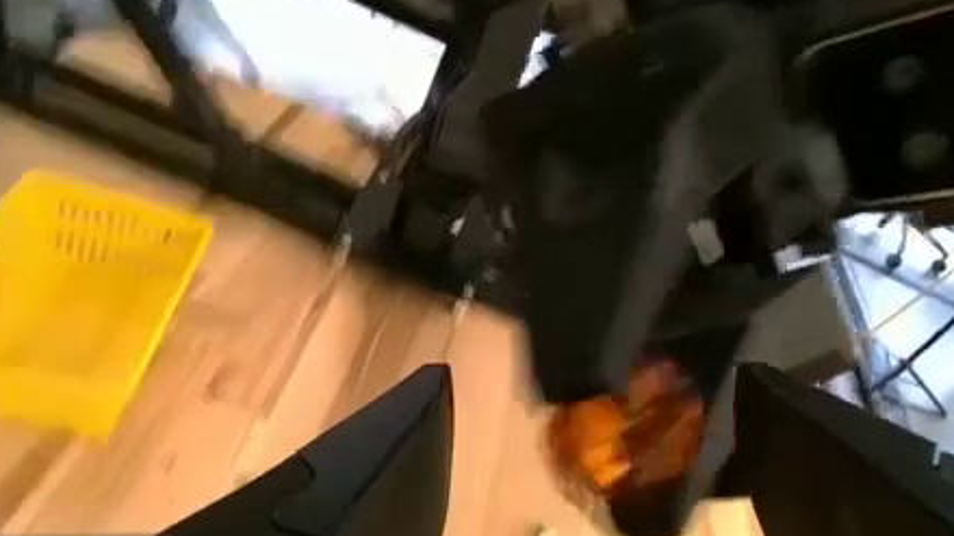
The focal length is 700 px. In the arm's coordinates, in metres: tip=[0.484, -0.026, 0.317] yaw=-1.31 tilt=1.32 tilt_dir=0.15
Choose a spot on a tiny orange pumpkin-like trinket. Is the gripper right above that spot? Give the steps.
Tiny orange pumpkin-like trinket: pixel (623, 441)
Going straight down, the gripper lands at: (606, 389)
Gap right in the picture ≈ 0.005 m
Gap up in the picture ≈ -0.006 m
Picture right, in the arm's axes = (cos(yaw), sin(yaw)) = (cos(-1.31), sin(-1.31)) = (0.258, -0.966)
Picture up, in the arm's axes = (-sin(yaw), cos(yaw)) = (0.966, 0.258)
Move = gap right × picture right + gap up × picture up = 0.005 × (0.258, -0.966) + (-0.006) × (0.966, 0.258) = (-0.005, -0.006) m
New position = tip + move = (0.484, -0.026) + (-0.005, -0.006) = (0.479, -0.032) m
Length of the move = √((-0.005)² + (-0.006)²) = 0.008 m
Lined up (within 0.02 m)? 0.008 < 0.02, so yes
